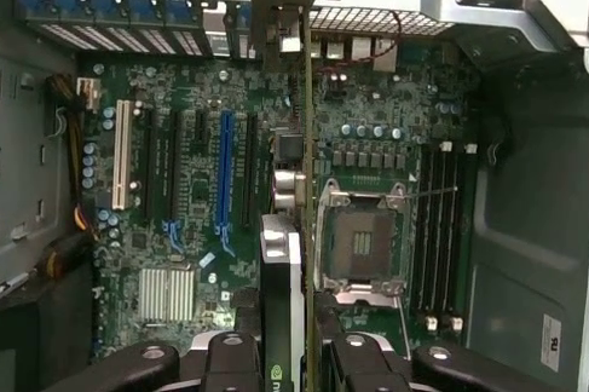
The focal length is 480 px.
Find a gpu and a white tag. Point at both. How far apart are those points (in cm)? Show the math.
Gpu: pixel (282, 299), depth ≈ 13.0 cm
White tag: pixel (552, 343), depth ≈ 28.8 cm
Offset in the image plane ≈ 18.9 cm
Depth offset = 28.8 − 13.0 = 15.8 cm
Total distance = √(offset in the image plane² + depth offset²) = √(18.9² + 15.8²) = 24.6 cm
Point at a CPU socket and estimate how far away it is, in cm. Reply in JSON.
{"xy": [362, 243], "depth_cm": 38.9}
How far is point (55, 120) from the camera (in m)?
0.340
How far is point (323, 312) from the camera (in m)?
0.132
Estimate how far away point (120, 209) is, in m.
0.383
